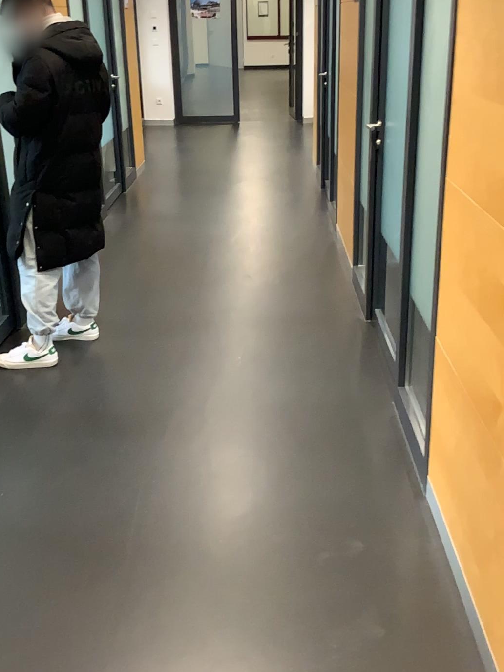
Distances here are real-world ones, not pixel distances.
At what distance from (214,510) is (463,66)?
1.56 m

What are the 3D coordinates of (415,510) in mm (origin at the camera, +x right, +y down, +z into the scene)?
(526, 556, 2536)

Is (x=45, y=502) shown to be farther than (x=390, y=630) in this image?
Yes

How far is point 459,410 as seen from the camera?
2124 millimetres

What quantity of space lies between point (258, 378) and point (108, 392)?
25.7 inches

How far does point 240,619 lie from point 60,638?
47 cm

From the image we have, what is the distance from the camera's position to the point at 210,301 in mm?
4366

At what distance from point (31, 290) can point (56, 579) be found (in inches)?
72.8

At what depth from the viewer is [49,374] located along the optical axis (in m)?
3.57

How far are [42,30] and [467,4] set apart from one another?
2.11 metres

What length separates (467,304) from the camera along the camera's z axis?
6.52 feet

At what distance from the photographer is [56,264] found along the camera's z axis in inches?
143

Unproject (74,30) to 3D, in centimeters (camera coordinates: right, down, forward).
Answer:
(-77, -134, 333)

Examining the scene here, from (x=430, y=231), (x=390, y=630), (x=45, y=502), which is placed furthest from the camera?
(x=45, y=502)

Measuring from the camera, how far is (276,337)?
12.7ft

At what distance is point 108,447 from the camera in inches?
116

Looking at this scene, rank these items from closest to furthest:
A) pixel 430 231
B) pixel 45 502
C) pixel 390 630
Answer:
pixel 390 630 → pixel 430 231 → pixel 45 502

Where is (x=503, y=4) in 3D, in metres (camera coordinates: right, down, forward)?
(0.53, -0.70, 1.59)

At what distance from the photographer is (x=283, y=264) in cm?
493

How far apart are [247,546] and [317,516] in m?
0.26

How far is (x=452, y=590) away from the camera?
2.19 meters
